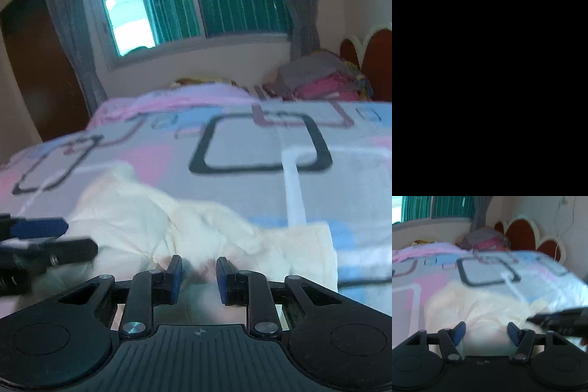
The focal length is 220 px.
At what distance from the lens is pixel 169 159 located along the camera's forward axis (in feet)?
1.449

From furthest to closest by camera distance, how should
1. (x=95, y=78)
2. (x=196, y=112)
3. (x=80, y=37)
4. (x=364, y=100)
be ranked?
(x=95, y=78) > (x=80, y=37) > (x=364, y=100) > (x=196, y=112)

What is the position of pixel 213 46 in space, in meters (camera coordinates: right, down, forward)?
(0.125, -1.214, 1.529)

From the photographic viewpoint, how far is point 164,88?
175.2 centimetres

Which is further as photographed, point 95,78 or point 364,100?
point 95,78

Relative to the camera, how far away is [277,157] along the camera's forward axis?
380mm

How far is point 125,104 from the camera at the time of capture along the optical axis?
46.42 inches

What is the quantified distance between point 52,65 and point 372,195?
2.410 m

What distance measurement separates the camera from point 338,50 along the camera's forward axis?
4.148ft

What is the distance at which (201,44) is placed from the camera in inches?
60.18

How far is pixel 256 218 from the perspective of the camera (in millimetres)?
281

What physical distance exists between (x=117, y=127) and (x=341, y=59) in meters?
1.515

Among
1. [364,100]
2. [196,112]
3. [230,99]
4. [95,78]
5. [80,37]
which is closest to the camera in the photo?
[196,112]

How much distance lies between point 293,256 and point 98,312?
14.8 cm

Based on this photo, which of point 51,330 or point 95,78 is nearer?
point 51,330

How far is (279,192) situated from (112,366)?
1.006 feet

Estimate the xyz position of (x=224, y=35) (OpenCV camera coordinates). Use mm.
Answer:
(211, -1294, 1473)

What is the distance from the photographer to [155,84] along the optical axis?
174.5 centimetres

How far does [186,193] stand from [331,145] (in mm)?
299

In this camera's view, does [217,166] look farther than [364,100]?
No

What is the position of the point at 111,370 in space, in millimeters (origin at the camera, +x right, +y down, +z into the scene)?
(-20, 39, 38)

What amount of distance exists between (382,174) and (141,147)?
0.509 metres

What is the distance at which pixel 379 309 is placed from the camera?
0.156 metres
